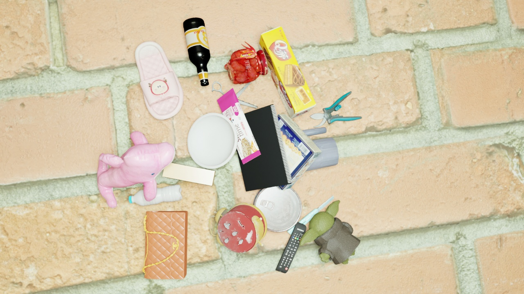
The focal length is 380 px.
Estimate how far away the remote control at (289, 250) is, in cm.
102.8
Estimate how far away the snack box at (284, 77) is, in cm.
102.1
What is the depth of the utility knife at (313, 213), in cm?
105.1
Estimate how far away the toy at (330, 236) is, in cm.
101.7
